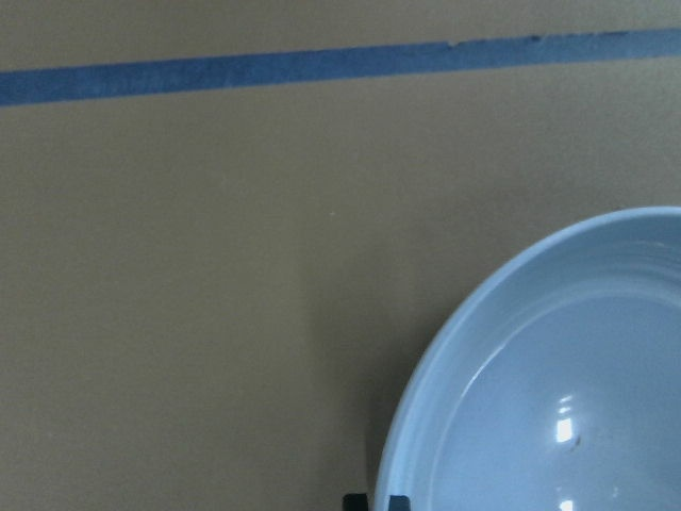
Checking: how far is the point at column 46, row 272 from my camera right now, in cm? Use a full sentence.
The z-distance from the camera to the point at column 46, row 272 is 14.3 centimetres.

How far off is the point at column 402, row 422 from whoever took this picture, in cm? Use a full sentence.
The distance between the lens and the point at column 402, row 422 is 15.9 centimetres.

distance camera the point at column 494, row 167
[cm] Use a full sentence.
The point at column 494, row 167 lies at roughly 16.6 centimetres from the camera.

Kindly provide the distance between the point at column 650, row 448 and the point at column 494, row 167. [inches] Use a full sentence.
Measured in 3D, the distance from the point at column 650, row 448 to the point at column 494, row 167 is 4.3 inches.

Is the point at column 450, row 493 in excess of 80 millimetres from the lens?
Yes

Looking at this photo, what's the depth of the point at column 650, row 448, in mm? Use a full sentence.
The estimated depth of the point at column 650, row 448 from the camera is 167 millimetres.

